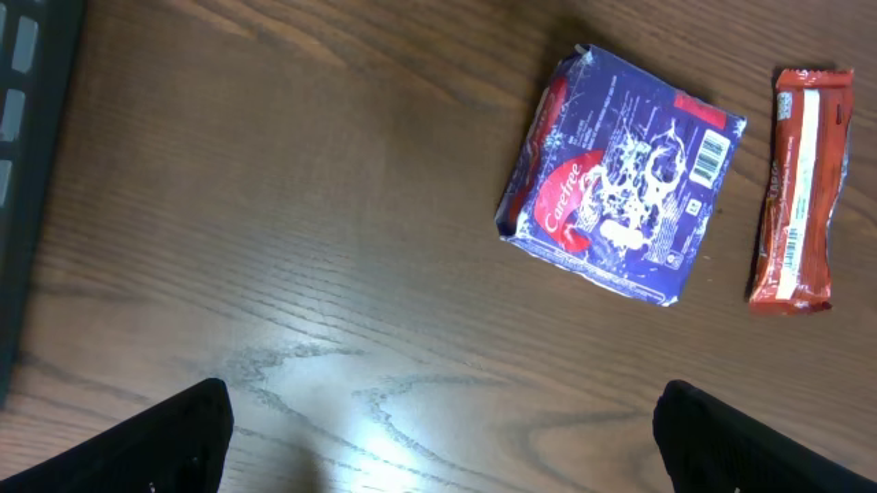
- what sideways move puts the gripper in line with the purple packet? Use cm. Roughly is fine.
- right by 10 cm
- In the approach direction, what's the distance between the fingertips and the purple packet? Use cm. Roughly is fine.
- 17 cm
